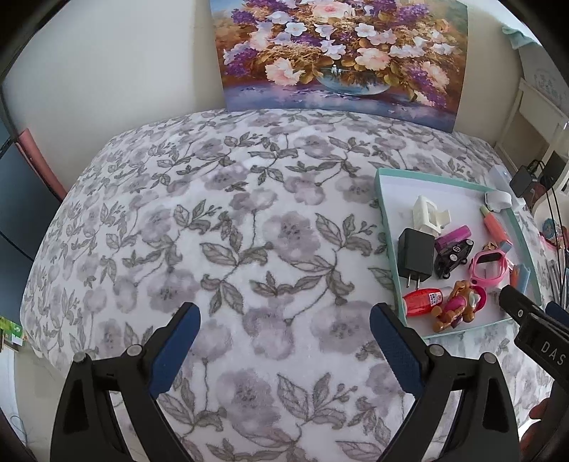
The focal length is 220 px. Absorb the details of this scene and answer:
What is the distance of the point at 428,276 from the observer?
0.203m

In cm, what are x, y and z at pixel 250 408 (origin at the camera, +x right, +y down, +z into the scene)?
(-3.3, 16.4, 17.2)

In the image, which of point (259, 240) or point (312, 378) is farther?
point (259, 240)

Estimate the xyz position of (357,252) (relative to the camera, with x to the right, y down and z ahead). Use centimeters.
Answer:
(8.9, 1.0, 25.2)

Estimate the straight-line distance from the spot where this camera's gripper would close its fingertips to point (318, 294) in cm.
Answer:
10.9

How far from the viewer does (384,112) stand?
16.18 inches

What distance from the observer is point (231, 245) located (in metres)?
0.271

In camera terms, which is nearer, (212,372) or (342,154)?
(212,372)

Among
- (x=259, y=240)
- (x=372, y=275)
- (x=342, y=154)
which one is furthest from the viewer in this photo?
(x=342, y=154)

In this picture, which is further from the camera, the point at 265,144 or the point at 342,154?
the point at 265,144

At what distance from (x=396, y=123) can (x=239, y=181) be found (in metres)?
0.390

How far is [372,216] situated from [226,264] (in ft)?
0.659

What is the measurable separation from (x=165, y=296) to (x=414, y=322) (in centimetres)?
29.5

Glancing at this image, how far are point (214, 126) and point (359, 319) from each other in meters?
0.488

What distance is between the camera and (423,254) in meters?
0.210

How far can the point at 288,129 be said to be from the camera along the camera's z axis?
1.311 feet

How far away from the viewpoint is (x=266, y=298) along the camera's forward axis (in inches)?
9.18

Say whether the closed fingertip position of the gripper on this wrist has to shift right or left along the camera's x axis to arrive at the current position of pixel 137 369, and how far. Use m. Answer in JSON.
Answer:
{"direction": "left", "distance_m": 0.051}

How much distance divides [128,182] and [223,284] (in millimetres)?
347

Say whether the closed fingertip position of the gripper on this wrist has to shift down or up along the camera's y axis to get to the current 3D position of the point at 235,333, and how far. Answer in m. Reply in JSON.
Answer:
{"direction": "down", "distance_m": 0.060}

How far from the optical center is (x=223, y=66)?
377mm

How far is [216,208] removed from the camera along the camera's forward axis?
0.305 meters

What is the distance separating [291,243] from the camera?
0.266 m

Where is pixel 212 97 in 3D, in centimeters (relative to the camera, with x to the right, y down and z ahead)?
(-20.5, -42.2, 50.2)

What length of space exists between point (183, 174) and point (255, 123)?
0.197 meters

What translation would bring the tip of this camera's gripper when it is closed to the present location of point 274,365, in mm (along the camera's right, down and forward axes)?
(-9, 87, 65)

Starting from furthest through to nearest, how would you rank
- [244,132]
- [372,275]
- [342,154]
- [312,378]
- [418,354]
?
[244,132], [342,154], [372,275], [312,378], [418,354]
